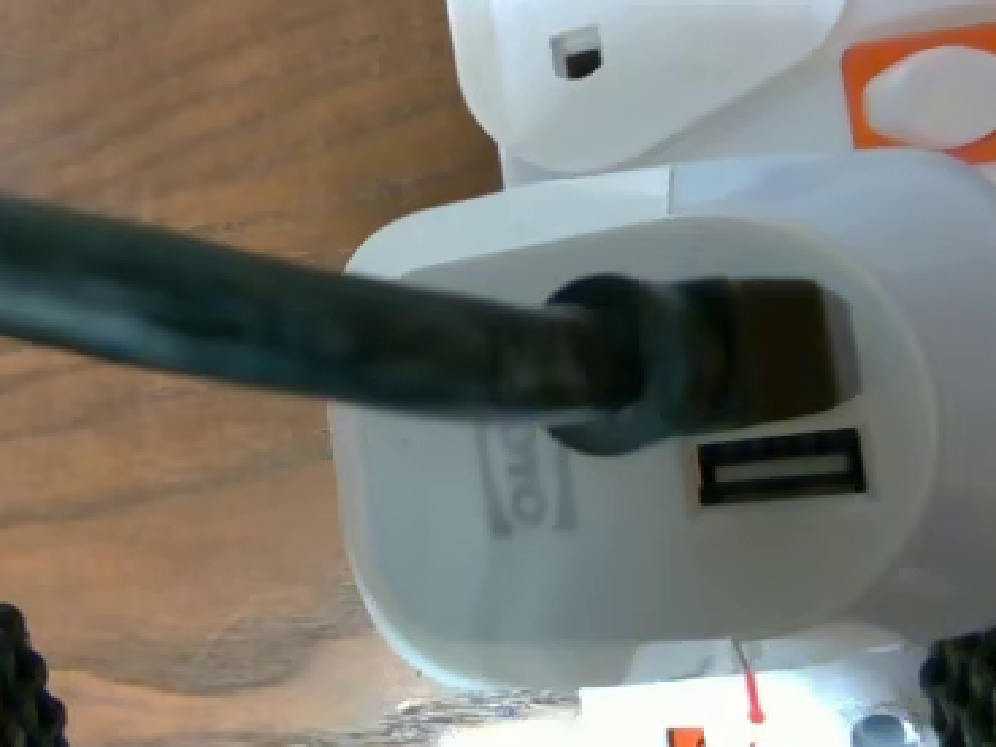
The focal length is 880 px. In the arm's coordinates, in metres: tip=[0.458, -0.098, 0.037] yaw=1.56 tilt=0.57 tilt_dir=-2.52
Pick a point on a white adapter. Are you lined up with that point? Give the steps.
White adapter: at (829, 534)
Going straight down, the gripper lands at: (455, 681)
Error right in the picture ≈ 0.037 m
Error up in the picture ≈ 0.020 m
Picture right, in the arm's axes = (cos(yaw), sin(yaw)) = (cos(1.56), sin(1.56)) = (0.011, 1.000)
Picture up, in the arm's axes = (-sin(yaw), cos(yaw)) = (-1.000, 0.011)
Move = error right × picture right + error up × picture up = 0.037 × (0.011, 1.000) + 0.020 × (-1.000, 0.011) = (-0.020, 0.037) m
Target = tip + move = (0.458, -0.098) + (-0.020, 0.037) = (0.438, -0.061) m
Distance to move = √((-0.020)² + 0.037²) = 0.042 m
Lined up (within 0.02 m)? 0.042 ≥ 0.02, so no
